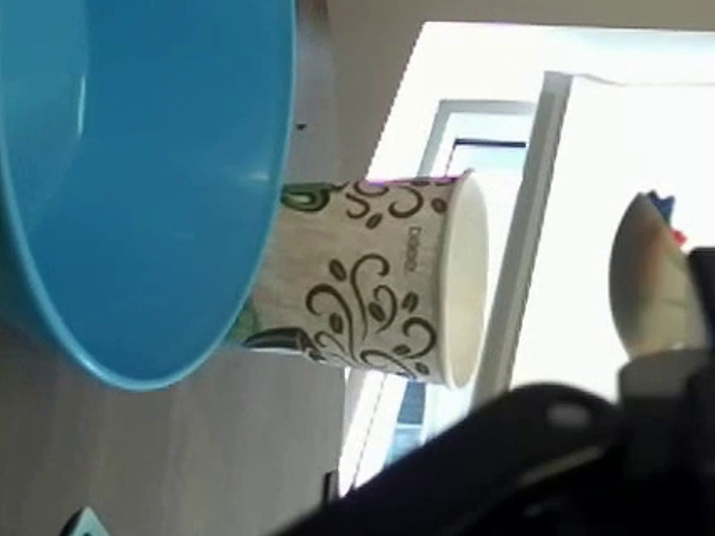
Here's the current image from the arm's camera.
<question>Has the spot at pixel <158, 218> got more than 20 centimeters of space between it and the camera?</question>
<answer>Yes.</answer>
<question>I'd like the distance from the camera to the spot at pixel <399, 166>.</question>
<answer>Roughly 156.7 centimeters.</answer>
<question>What distance separates the spot at pixel <208, 223> from the camera?</question>
<answer>Roughly 39.3 centimeters.</answer>
<question>distance from camera to the spot at pixel <392, 25>?</question>
<answer>Roughly 171.7 centimeters.</answer>
<question>Is the spot at pixel <298, 104> further back in the scene than the spot at pixel <464, 498>?</question>
<answer>Yes.</answer>
